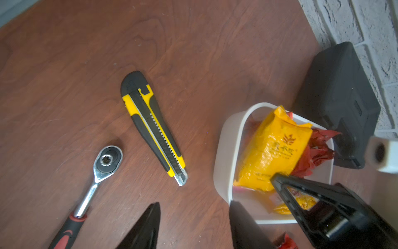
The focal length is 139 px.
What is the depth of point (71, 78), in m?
0.170
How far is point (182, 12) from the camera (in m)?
0.224
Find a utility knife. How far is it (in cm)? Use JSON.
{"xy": [153, 129], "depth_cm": 19.2}
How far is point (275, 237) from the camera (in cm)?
31.0
